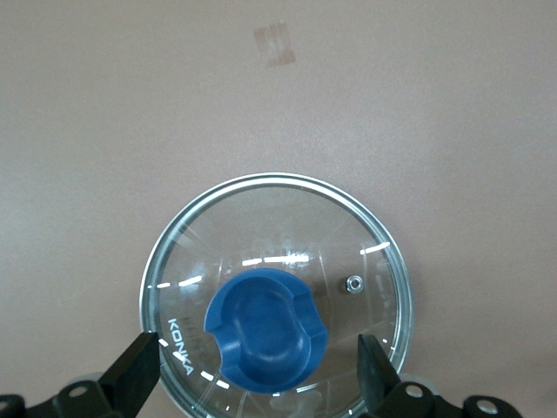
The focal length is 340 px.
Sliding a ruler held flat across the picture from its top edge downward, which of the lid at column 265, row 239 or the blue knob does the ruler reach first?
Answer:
the lid
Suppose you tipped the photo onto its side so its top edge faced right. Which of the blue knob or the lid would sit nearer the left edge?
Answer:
the blue knob
